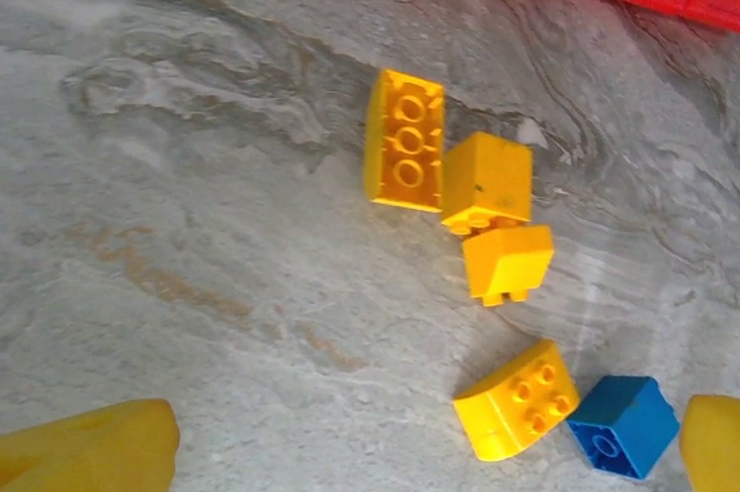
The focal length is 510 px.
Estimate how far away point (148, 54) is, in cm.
20.8
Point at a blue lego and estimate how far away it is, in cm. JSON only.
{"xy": [623, 424], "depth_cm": 23.9}
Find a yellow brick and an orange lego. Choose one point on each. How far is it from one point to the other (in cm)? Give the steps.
Yellow brick: at (487, 171), depth ~ 23.4 cm
Orange lego: at (529, 397), depth ~ 22.7 cm
Gap across the image ~ 10.4 cm
Depth gap = 23.4 - 22.7 = 0.7 cm
Distance = sqrt(gap across the image**2 + depth gap**2) = sqrt(10.4**2 + 0.7**2) = 10.4 cm
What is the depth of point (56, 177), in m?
0.184
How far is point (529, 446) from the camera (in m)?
0.249
